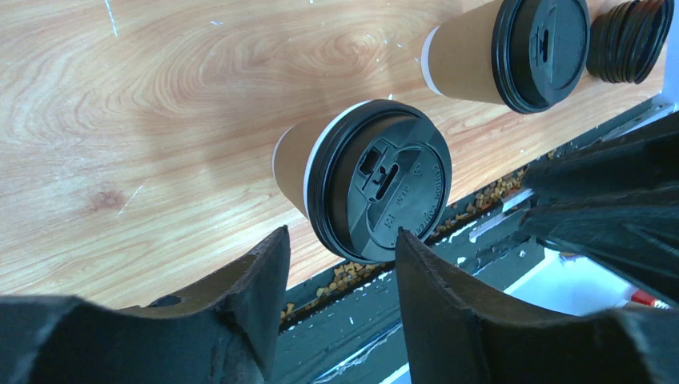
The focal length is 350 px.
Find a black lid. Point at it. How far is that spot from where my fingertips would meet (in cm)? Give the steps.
Where the fingertips would meet: pixel (342, 236), depth ≈ 14.9 cm
Black lid: pixel (378, 191), depth ≈ 17.3 cm
Forward = object depth - fingertip depth = 17.3 - 14.9 = 2.4 cm
Right of the fingertips ≈ 1.8 cm
Down from the fingertips ≈ -1.9 cm
Straight-line distance = √(forward² + right² + down²) = √(2.4² + 1.8² + (-1.9)²) = 3.6 cm
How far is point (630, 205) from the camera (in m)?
0.127
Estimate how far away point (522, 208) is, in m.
0.427
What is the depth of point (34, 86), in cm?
17.7
